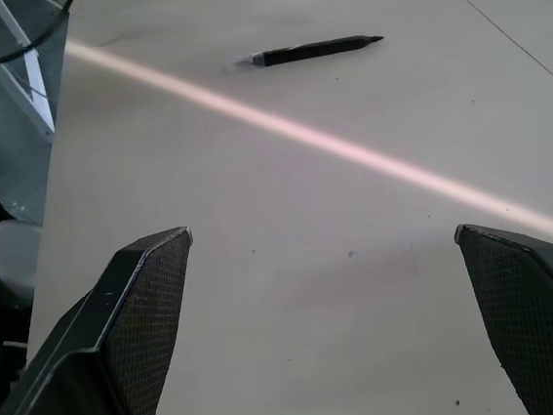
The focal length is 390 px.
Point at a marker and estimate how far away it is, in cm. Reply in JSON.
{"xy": [311, 50], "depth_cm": 33.6}
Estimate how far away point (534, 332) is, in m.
0.071
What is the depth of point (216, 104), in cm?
31.8
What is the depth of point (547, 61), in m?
0.316
